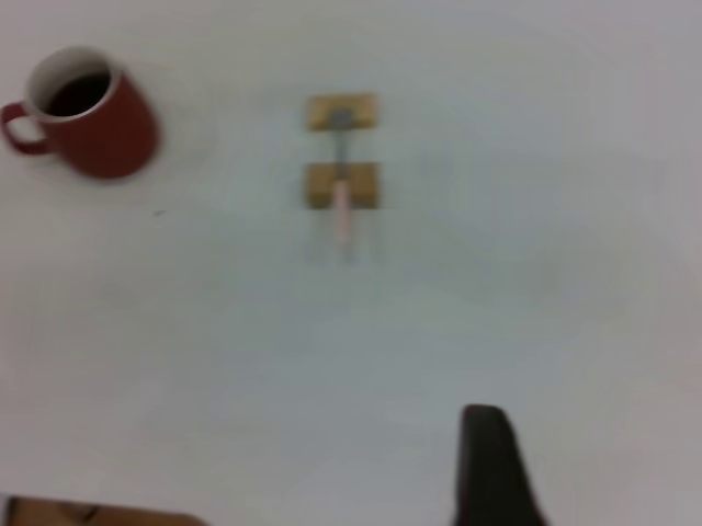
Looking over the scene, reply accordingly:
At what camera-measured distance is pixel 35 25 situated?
0.686 meters

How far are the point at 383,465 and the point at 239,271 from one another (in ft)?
0.634

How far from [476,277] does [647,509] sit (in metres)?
0.199

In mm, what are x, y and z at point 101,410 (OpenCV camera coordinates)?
(-184, 107, 508)

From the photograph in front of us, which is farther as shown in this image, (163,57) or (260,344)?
(163,57)

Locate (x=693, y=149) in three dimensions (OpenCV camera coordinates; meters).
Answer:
(0.294, -0.101, 0.569)

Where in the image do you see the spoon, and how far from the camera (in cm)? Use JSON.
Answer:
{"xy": [341, 186], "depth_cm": 54.2}

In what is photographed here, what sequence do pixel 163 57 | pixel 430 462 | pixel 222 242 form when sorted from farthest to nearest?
1. pixel 163 57
2. pixel 222 242
3. pixel 430 462

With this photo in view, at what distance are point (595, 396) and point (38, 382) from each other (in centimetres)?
41.8

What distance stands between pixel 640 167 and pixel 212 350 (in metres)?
0.384

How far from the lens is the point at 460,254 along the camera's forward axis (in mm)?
541

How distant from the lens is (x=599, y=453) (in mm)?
467

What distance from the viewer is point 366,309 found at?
1.727 ft

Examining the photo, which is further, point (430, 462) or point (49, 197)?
point (49, 197)

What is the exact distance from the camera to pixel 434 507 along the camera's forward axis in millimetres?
460

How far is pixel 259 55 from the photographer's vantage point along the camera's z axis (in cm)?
64.8

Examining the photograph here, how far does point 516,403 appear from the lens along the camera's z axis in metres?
0.486

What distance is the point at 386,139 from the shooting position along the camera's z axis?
1.954ft
